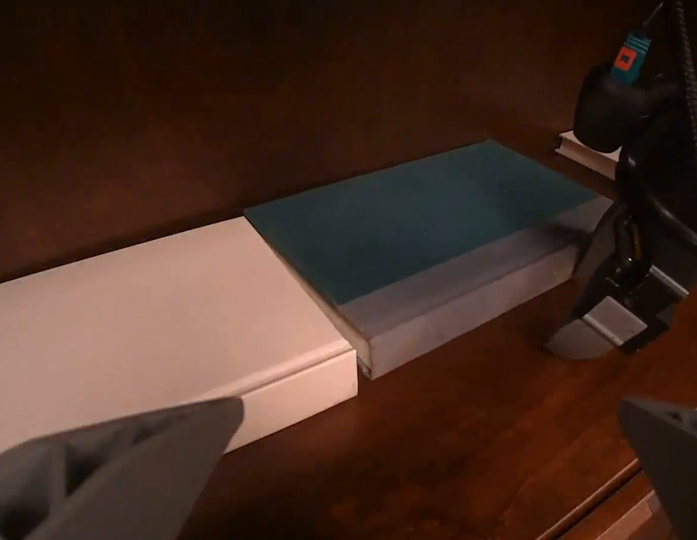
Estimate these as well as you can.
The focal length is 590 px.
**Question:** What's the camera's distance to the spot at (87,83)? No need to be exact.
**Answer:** About 13 inches.

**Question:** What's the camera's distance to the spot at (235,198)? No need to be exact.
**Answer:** About 16 inches.

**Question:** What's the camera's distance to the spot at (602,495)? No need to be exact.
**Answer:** About 10 inches.

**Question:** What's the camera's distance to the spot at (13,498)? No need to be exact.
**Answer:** About 3 inches.

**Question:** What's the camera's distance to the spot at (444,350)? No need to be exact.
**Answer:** About 13 inches.

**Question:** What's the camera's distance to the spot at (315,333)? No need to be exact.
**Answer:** About 12 inches.

